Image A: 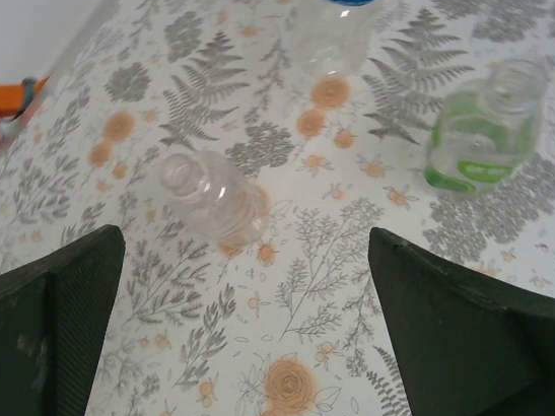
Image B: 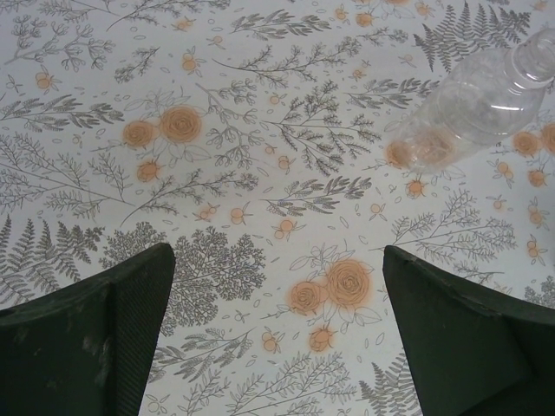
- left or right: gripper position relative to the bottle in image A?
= left
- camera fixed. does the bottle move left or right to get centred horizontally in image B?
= left
